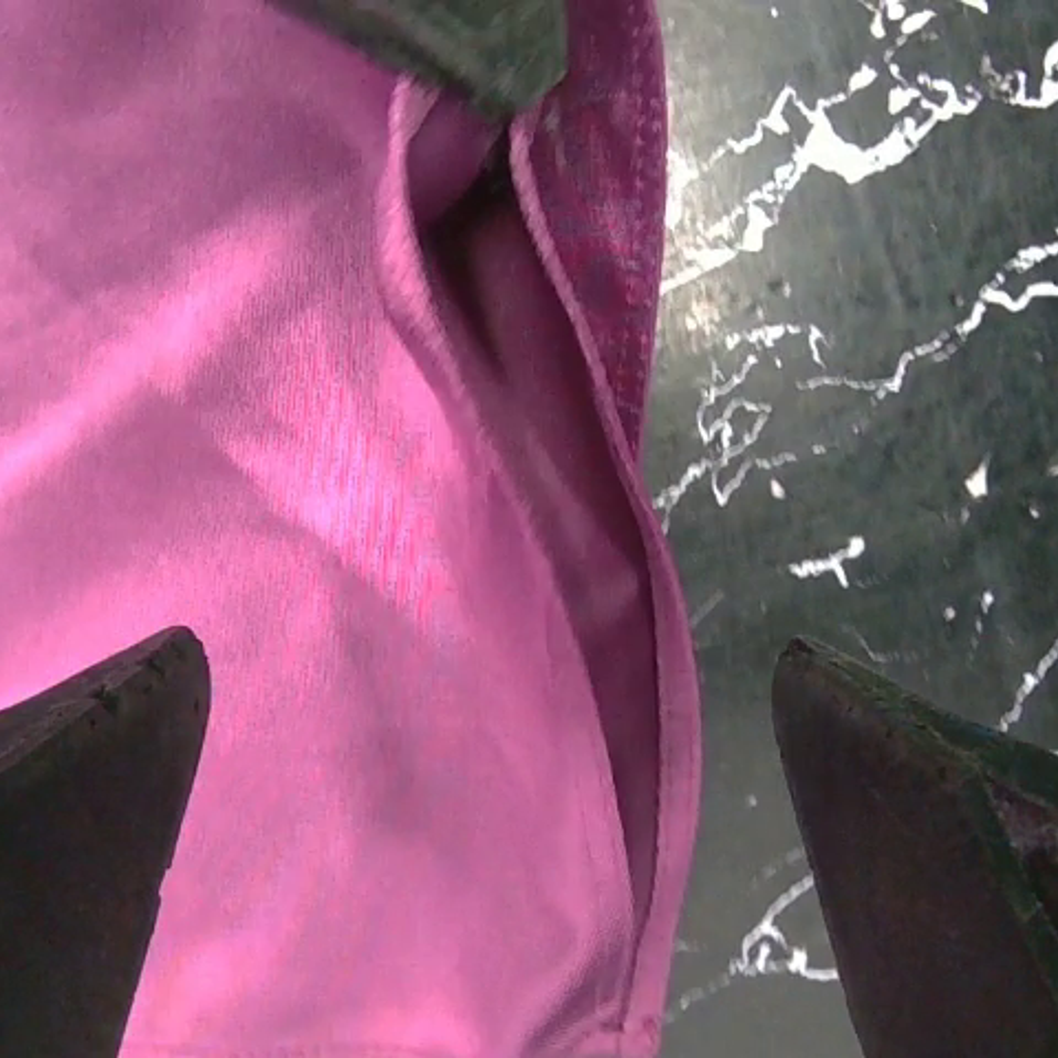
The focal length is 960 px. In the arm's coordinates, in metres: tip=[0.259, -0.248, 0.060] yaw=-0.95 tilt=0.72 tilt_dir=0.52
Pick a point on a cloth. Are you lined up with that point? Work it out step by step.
Cloth: pixel (137, 397)
Where the gripper would land if lowered vertically: (472, 592)
Offset right in the image ≈ -0.063 m
Offset up in the image ≈ 0.040 m
Image right, in the arm's axes = (cos(yaw), sin(yaw)) = (cos(-0.95), sin(-0.95)) = (0.582, -0.813)
Image up, in the arm's axes = (-sin(yaw), cos(yaw)) = (0.813, 0.582)
Move = offset right * image right + offset up * image up = -0.063 * (0.582, -0.813) + 0.040 * (0.813, 0.582) = (-0.004, 0.074) m
New position = tip + move = (0.259, -0.248) + (-0.004, 0.074) = (0.255, -0.174) m
Distance to move = sqrt((-0.004)^2 + 0.074^2) = 0.074 m
Lined up (within 0.02 m)? 0.074 >= 0.02, so no
